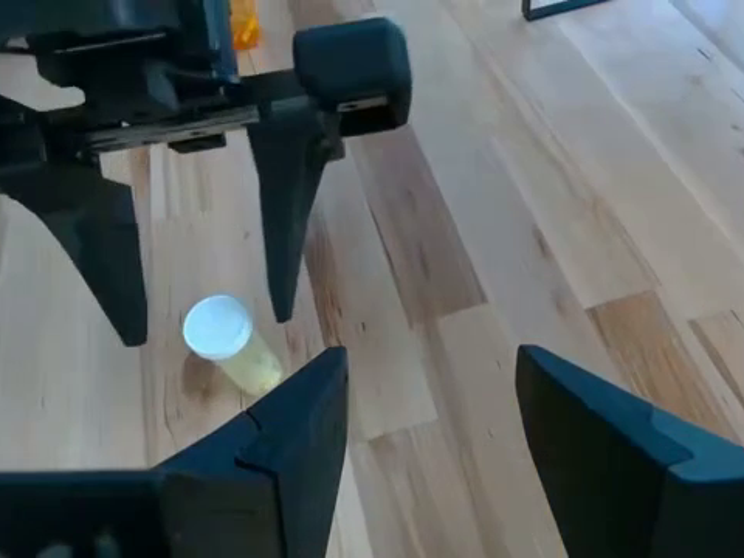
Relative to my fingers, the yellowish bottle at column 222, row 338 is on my left.
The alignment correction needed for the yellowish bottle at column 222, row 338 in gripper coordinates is 8 cm left and 3 cm down.
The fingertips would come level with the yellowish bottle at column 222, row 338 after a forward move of 8 cm.
